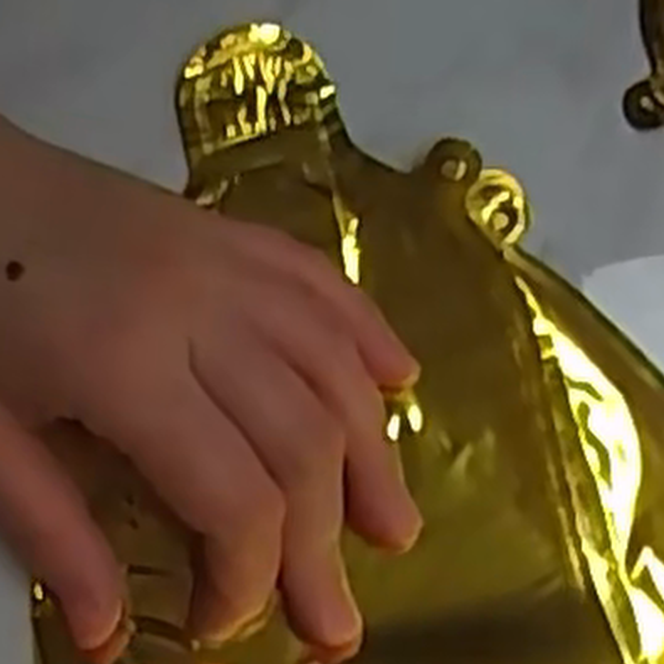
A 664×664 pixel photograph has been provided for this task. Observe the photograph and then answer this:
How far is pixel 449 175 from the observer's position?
1.173ft

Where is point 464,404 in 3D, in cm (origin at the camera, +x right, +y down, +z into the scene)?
(3.4, 1.9, 34.2)

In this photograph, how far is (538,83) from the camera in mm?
377

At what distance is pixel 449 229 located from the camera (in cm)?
35.7

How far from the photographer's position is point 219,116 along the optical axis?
1.202 ft

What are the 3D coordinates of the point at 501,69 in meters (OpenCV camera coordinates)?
(0.047, -0.073, 0.379)

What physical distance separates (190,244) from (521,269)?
0.094 meters

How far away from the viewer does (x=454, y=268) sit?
1.160 feet

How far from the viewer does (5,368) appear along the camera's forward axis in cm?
29.5

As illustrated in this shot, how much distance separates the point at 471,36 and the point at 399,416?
0.115m

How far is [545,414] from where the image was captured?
34.3 centimetres

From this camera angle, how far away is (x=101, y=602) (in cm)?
30.7

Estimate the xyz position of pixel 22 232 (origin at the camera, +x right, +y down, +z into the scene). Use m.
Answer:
(-0.069, -0.022, 0.289)

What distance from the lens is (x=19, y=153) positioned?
0.315 m
